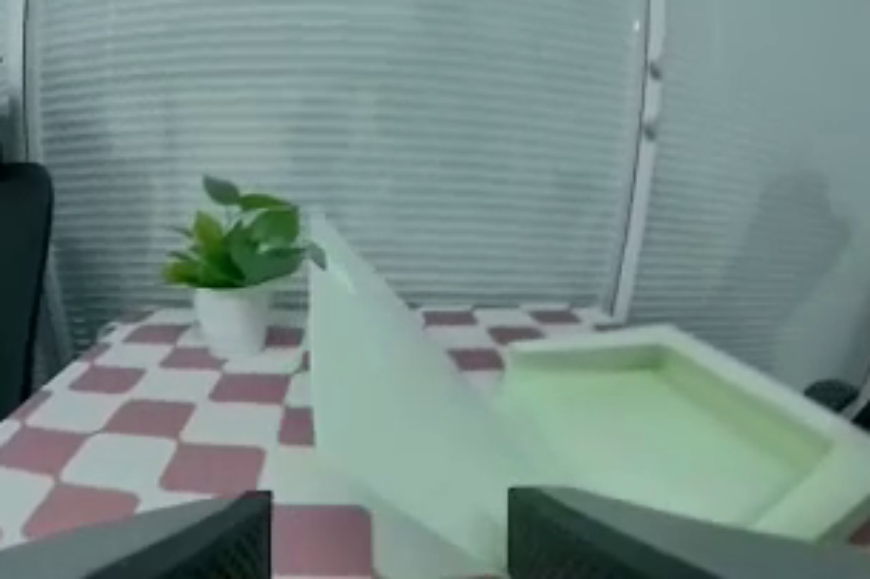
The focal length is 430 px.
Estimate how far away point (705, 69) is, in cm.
66.3
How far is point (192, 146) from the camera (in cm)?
63.4
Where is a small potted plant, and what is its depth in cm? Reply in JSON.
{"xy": [238, 249], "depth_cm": 47.2}
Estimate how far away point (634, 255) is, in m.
0.741
